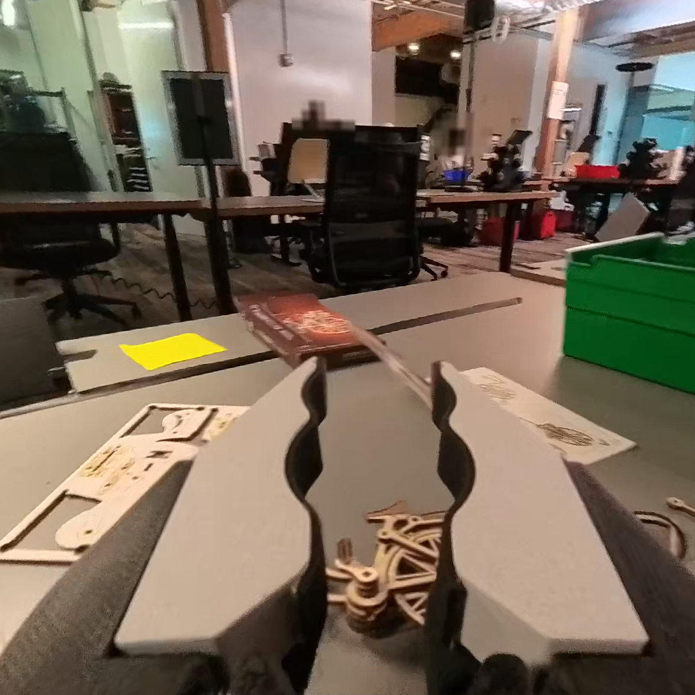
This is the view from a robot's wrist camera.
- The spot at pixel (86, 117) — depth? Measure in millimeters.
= 5650
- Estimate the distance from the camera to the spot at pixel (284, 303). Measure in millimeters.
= 593
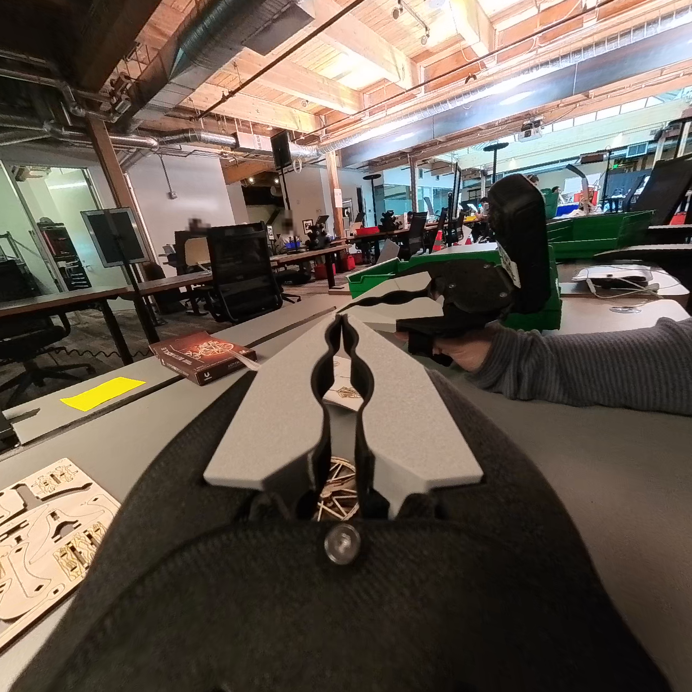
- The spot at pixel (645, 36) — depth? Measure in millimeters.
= 3589
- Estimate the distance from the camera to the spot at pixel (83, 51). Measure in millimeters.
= 3097
